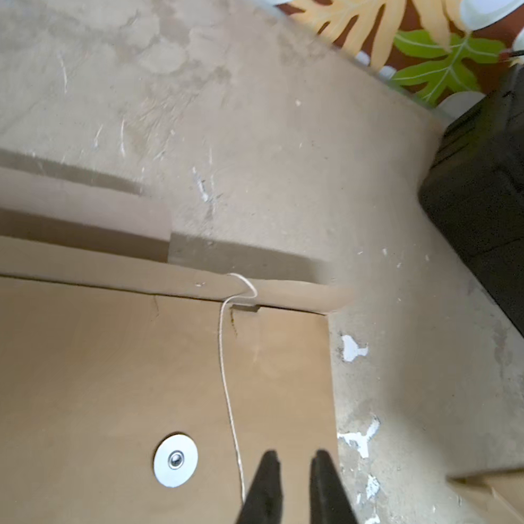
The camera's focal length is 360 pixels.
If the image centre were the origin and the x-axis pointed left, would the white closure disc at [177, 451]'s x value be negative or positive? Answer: positive
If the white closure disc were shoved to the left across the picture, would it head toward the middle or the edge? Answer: the edge
